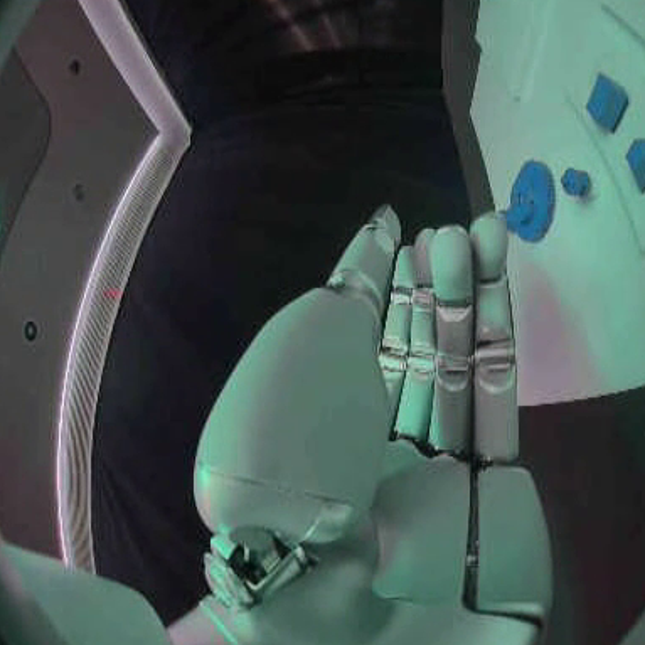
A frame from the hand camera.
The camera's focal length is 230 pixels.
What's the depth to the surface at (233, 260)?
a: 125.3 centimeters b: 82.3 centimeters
b

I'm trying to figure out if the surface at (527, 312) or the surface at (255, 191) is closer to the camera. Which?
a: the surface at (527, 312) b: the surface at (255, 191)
a

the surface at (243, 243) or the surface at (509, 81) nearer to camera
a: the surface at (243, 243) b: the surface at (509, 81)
b

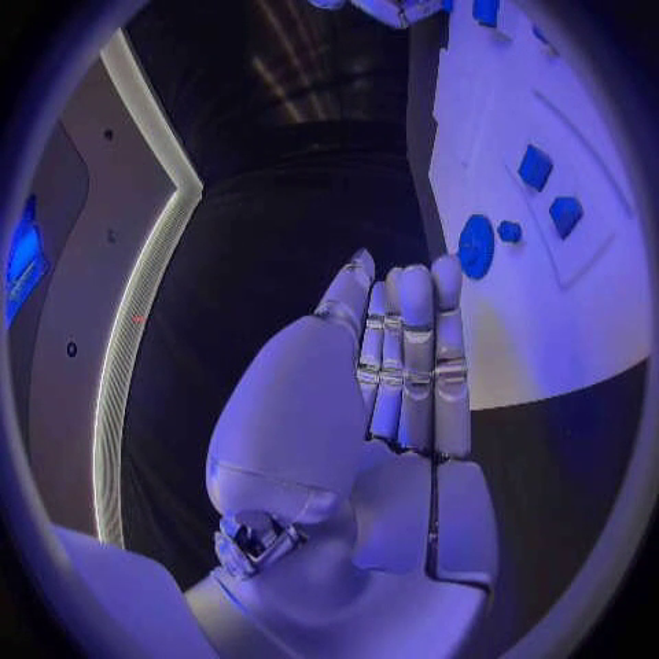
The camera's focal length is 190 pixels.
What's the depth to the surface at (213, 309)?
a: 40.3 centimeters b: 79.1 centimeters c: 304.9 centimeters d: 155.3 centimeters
b

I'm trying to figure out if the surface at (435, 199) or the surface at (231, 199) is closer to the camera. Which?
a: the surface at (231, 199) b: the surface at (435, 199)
b

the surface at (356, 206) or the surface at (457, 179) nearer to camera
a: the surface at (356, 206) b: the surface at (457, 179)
b

